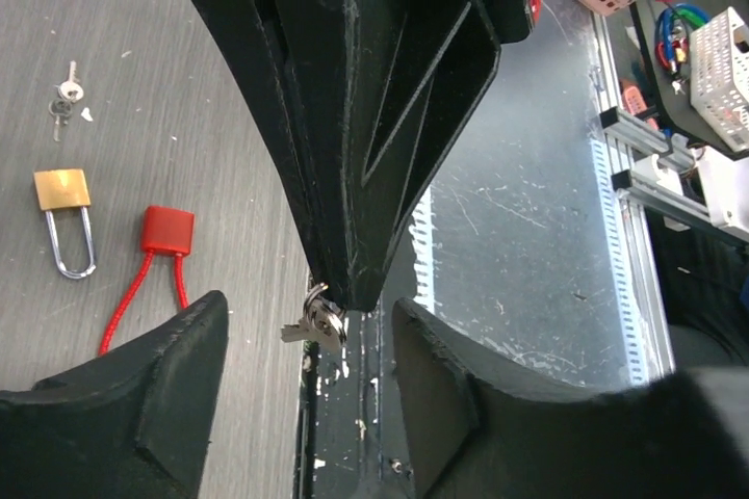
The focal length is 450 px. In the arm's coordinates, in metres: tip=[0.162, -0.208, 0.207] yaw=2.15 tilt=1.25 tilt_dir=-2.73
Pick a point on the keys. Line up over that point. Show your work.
Keys: at (316, 321)
Going straight down, the gripper lands at: (306, 306)
Error right in the picture ≈ -0.009 m (measured in the arm's xy plane; from this camera angle, the point appears right of the landing spot)
Error up in the picture ≈ -0.011 m
Picture right, in the arm's axes = (cos(yaw), sin(yaw)) = (cos(2.15), sin(2.15)) = (-0.547, 0.837)
Picture up, in the arm's axes = (-sin(yaw), cos(yaw)) = (-0.837, -0.547)
Move = error right * picture right + error up * picture up = -0.009 * (-0.547, 0.837) + (-0.011) * (-0.837, -0.547) = (0.014, -0.002) m
Target = tip + move = (0.162, -0.208) + (0.014, -0.002) = (0.176, -0.210) m
Distance to move = sqrt(0.014^2 + (-0.002)^2) = 0.014 m
Lined up before moving (within 0.02 m)? 0.014 < 0.02, so yes
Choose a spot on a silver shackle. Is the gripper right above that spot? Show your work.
Silver shackle: at (75, 274)
Going straight down, the gripper lands at: (306, 306)
Error right in the picture ≈ -0.075 m
Error up in the picture ≈ 0.050 m
Picture right, in the arm's axes = (cos(yaw), sin(yaw)) = (cos(2.15), sin(2.15)) = (-0.547, 0.837)
Picture up, in the arm's axes = (-sin(yaw), cos(yaw)) = (-0.837, -0.547)
Move = error right * picture right + error up * picture up = -0.075 * (-0.547, 0.837) + 0.050 * (-0.837, -0.547) = (-0.001, -0.090) m
Target = tip + move = (0.162, -0.208) + (-0.001, -0.090) = (0.161, -0.298) m
Distance to move = sqrt((-0.001)^2 + (-0.090)^2) = 0.090 m
Lined up (within 0.02 m)? 0.090 >= 0.02, so no
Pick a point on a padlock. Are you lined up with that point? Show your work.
Padlock: at (62, 189)
Going straight down, the gripper lands at: (306, 306)
Error right in the picture ≈ -0.091 m
Error up in the picture ≈ 0.102 m
Picture right, in the arm's axes = (cos(yaw), sin(yaw)) = (cos(2.15), sin(2.15)) = (-0.547, 0.837)
Picture up, in the arm's axes = (-sin(yaw), cos(yaw)) = (-0.837, -0.547)
Move = error right * picture right + error up * picture up = -0.091 * (-0.547, 0.837) + 0.102 * (-0.837, -0.547) = (-0.036, -0.132) m
Target = tip + move = (0.162, -0.208) + (-0.036, -0.132) = (0.126, -0.340) m
Distance to move = sqrt((-0.036)^2 + (-0.132)^2) = 0.137 m
Lined up (within 0.02 m)? 0.137 >= 0.02, so no
